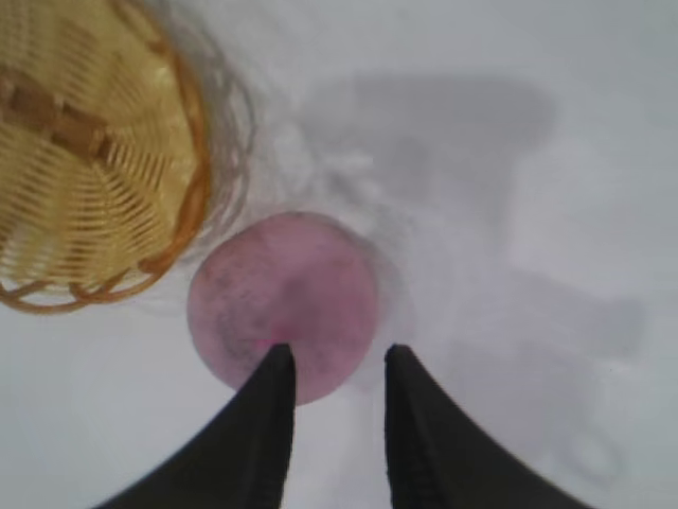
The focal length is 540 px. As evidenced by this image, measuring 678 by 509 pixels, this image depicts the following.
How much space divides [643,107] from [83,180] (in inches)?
7.54

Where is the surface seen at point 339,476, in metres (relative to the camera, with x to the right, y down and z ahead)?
(-0.001, 0.091, 0.212)

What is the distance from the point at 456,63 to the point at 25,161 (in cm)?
15.5

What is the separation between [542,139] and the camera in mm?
183

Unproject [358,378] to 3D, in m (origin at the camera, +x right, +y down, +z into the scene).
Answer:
(0.006, 0.051, 0.205)

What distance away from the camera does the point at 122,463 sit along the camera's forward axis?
0.738 ft

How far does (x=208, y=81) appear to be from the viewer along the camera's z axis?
193mm

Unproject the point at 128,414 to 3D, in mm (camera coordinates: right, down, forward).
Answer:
(-86, 69, 220)

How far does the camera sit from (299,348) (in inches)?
6.39

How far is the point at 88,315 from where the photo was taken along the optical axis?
8.57 inches

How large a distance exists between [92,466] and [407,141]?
7.22 inches

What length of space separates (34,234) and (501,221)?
0.16 metres

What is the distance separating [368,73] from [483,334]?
0.10 m

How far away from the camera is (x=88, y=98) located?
7.44 inches

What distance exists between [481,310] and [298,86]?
0.336 ft

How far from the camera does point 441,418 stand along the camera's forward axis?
0.293 ft

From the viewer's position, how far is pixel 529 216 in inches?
7.39

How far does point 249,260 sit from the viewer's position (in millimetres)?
164
